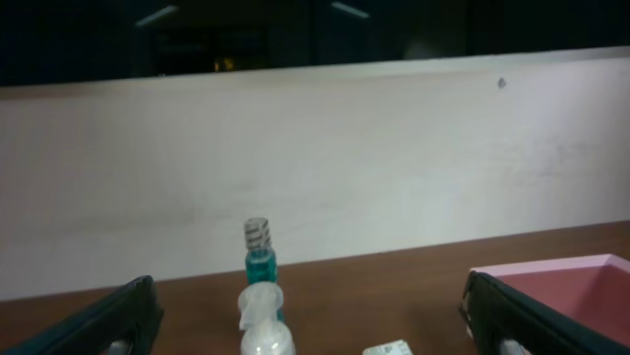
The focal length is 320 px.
Operator: From the wrist camera view, is the teal bottle at (260, 258) on the gripper's left side?
Robot: Yes.
Operator: Tell me the distance from the camera to the teal bottle at (260, 258). Use a full sentence.
Robot: The image puts the teal bottle at (260, 258) at a depth of 384 mm.
